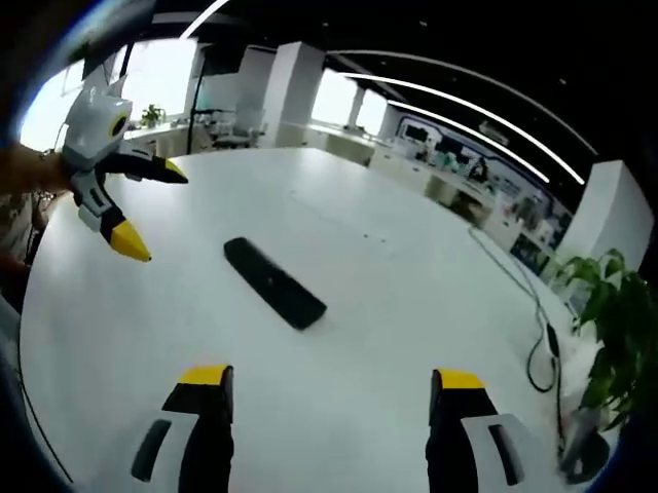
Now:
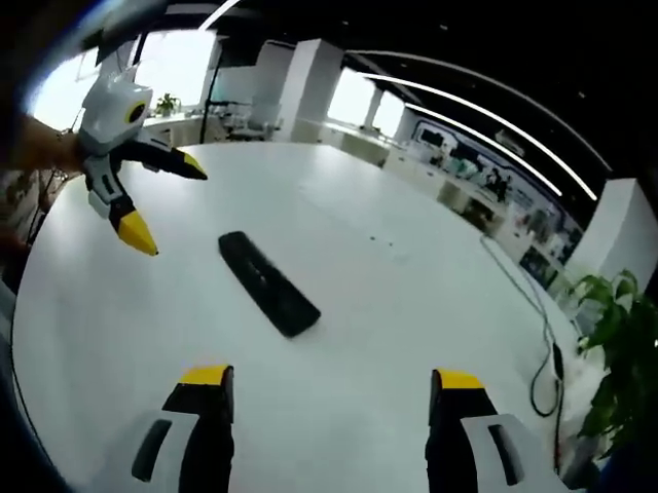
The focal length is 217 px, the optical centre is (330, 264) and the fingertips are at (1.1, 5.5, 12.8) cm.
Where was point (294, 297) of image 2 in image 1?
[300, 293]
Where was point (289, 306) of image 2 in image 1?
[296, 302]
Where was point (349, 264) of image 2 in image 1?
[346, 262]
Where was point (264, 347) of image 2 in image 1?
[271, 342]
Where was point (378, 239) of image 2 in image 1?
[371, 237]
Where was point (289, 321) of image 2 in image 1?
[297, 316]
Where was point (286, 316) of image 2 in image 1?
[293, 312]
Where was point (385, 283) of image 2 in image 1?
[381, 278]
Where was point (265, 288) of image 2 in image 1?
[272, 287]
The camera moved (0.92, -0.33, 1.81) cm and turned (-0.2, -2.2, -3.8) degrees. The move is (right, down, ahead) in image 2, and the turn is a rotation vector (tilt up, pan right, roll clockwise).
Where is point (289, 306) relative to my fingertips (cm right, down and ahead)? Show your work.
In image 1: (296, 302)
Lens distortion: small
Without the rotation = (296, 302) rotated by (0.2, 2.2, 3.8) degrees = (302, 299)
Parallax in x = 302 - 289 = 13 px
Pixels from centre = 302 - 330 = -28 px
Depth = (focal length * move right - pixels from centre * move ahead) / parallax = (217 * 0.92 - (-28) * 1.81) / 13 = (199.64 - (-50.68)) / 13 = 250.32 / 13 = 19.3 cm
Right of the camera ~ -3.8 cm
Down from the camera ~ 3.9 cm
From the fingertips = (right, down, depth) - fingertips = (-3.8, 3.9, 19.3) - (1.1, 5.5, 12.8) = (-4.9, -1.6, 6.5) cm
Is that point where the fingertips would close? no
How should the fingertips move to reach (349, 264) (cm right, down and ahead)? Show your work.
In image 1: (346, 262)
Lens distortion: small
Without the rotation = (346, 262) rotated by (0.2, 2.2, 3.8) degrees = (355, 263)
Parallax in x = 355 - 349 = 6 px, too small to triangulate
Depth by eye ~ 28.7 cm
Right of the camera = (x - centre x) * depth / focal length = (349 - 330) * 28.7 / 217 = 2.5 cm
Down from the camera = (y - centre y) * depth / focal length = (264 - 264) * 28.7 / 217 = 0.0 cm
From the fingertips = (right, down, depth) - fingertips = (2.5, 0.0, 28.7) - (1.1, 5.5, 12.8) = (1.4, -5.5, 15.9) cm
Is that point where the fingertips would close? no
